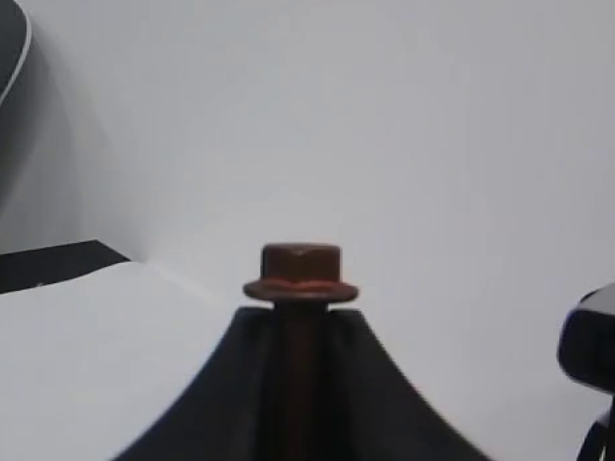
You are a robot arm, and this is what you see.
The z-distance from the camera to pixel (181, 189) is 75.4 cm.
distance from the bolt near (300, 271) to pixel (191, 429) is roughly 3.5 cm
Between pixel (324, 92) and pixel (272, 283), the greater distance from the camera belongs to pixel (324, 92).
